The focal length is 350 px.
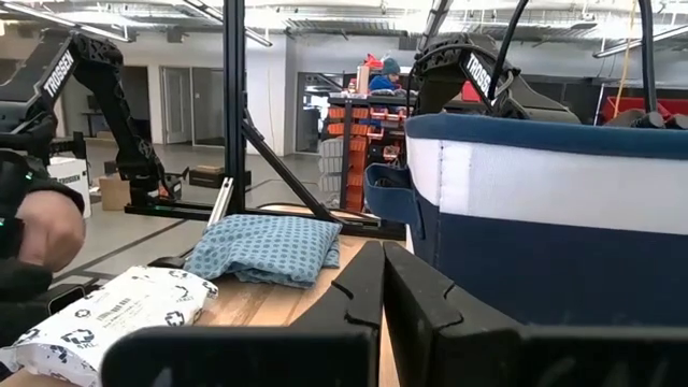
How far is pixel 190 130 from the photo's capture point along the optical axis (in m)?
4.75

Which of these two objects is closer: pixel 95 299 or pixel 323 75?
pixel 95 299

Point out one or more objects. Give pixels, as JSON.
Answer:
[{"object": "bin", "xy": [559, 215]}]

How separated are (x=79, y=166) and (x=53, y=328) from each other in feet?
11.45

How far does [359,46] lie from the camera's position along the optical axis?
458.4cm

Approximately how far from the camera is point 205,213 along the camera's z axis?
2.663 ft

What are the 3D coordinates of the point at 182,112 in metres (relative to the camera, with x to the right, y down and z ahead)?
(-2.211, -1.122, 4.686)

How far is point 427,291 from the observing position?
0.07m

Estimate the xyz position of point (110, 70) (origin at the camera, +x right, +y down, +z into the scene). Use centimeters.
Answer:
(-42.0, -22.3, 61.5)

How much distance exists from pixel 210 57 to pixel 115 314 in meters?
4.88

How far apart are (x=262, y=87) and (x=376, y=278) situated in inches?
198.30

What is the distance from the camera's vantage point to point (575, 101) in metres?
3.60

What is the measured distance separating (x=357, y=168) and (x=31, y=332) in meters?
2.33

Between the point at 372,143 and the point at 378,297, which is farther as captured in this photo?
the point at 372,143

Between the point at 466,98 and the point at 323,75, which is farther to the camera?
the point at 323,75

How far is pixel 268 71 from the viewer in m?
4.74

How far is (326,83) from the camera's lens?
4.72m

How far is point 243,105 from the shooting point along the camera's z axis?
73.5 cm
